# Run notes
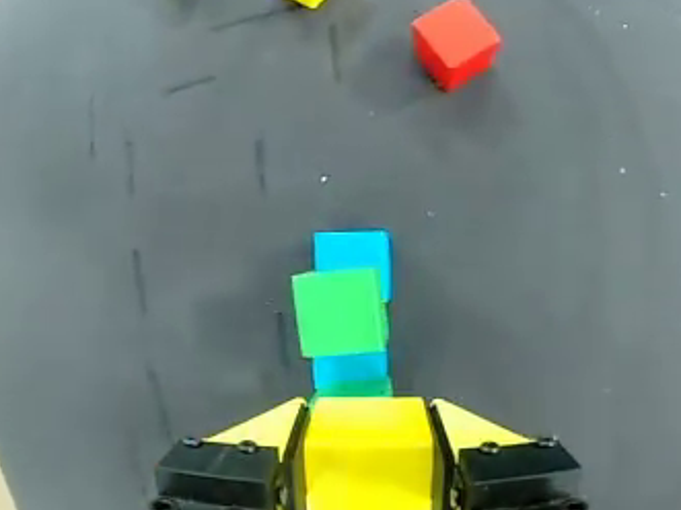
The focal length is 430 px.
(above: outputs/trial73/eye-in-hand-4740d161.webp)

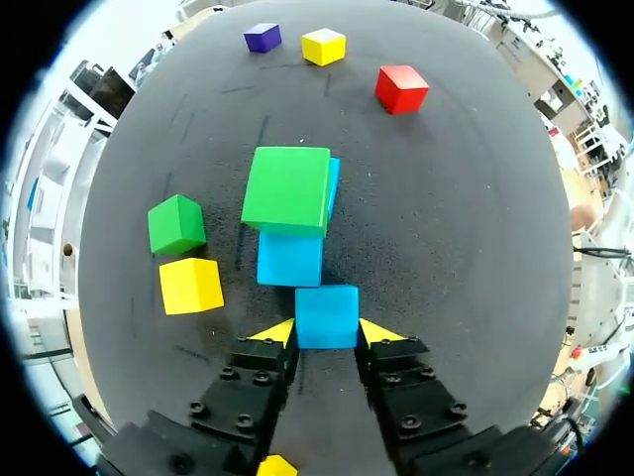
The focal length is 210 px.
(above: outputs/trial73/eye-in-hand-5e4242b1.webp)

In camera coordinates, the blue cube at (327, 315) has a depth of 10 centimeters.
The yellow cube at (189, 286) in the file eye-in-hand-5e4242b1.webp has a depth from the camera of 10 centimeters.
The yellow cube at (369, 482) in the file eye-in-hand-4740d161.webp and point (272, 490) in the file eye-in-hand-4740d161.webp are 3 centimeters apart.
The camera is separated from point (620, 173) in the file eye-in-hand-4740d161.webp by 19 centimeters.
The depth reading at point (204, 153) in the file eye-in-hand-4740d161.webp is 22 centimeters.
